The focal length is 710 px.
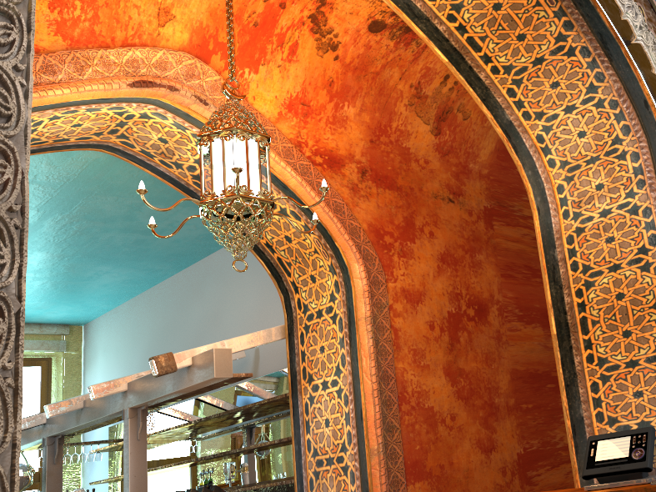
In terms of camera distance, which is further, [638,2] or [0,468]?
[638,2]

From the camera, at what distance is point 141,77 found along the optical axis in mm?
5791

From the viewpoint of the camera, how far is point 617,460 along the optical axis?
156 inches

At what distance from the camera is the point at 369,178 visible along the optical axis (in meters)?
7.07

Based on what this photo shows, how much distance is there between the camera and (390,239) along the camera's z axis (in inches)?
276

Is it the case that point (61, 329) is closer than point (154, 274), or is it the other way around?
point (154, 274)

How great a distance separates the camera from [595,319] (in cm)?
447

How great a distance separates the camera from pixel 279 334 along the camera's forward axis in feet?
24.5

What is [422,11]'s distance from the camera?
15.2 feet

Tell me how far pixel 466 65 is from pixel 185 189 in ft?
10.7

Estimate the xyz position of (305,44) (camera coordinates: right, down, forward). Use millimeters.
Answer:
(-196, -1745, 6469)

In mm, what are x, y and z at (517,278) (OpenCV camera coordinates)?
(2185, 371, 8060)

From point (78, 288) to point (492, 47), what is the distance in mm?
8024

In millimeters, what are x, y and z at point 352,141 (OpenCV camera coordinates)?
(230, -1005, 7027)

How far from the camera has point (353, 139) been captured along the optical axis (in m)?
7.03

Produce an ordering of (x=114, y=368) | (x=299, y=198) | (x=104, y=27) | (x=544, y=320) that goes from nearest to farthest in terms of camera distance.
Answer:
(x=104, y=27) < (x=299, y=198) < (x=544, y=320) < (x=114, y=368)

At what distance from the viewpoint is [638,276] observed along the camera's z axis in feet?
14.0

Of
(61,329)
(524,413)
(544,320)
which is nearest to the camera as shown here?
(524,413)

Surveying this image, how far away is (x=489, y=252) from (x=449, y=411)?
1.98 metres

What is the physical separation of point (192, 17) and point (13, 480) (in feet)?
16.3

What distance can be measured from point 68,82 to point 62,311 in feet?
24.1

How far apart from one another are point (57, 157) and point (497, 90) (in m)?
4.12

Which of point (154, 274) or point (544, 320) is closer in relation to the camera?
point (544, 320)
